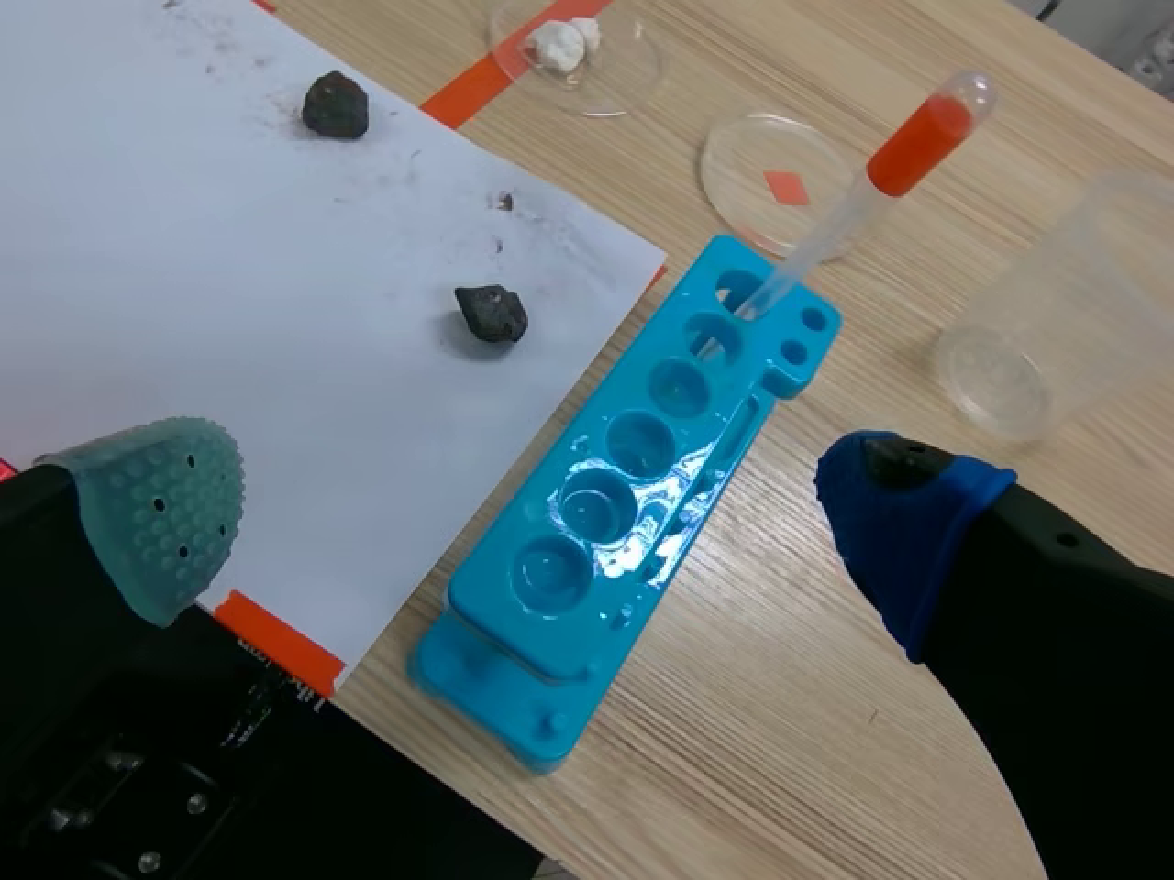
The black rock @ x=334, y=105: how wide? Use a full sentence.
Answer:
A grasp on the black rock @ x=334, y=105 requires a jaw opening of about 2.5 cm.
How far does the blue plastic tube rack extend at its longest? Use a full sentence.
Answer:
In the real world, the longest dimension of the blue plastic tube rack is about 16.7 cm.
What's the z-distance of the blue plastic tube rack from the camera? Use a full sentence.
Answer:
The distance between the lens and the blue plastic tube rack is 17.1 cm.
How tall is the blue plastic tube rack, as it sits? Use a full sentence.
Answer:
As it sits, the blue plastic tube rack is 7.3 cm tall.
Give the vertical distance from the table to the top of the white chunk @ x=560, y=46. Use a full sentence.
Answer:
The top of the white chunk @ x=560, y=46 is 1.6 cm above the table.
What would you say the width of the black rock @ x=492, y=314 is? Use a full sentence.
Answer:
The black rock @ x=492, y=314 is approximately 2.2 cm in width.
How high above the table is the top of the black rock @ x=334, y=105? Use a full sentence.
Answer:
Measured up from the table, the highest point of the black rock @ x=334, y=105 is at 1.8 cm.
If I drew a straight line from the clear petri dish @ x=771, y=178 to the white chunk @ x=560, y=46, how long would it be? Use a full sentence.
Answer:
Taking depth into account, the clear petri dish @ x=771, y=178 and the white chunk @ x=560, y=46 are 12.1 cm apart.
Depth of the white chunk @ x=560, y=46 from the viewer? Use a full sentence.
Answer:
From where the picture was taken, the white chunk @ x=560, y=46 is about 34.4 cm away.
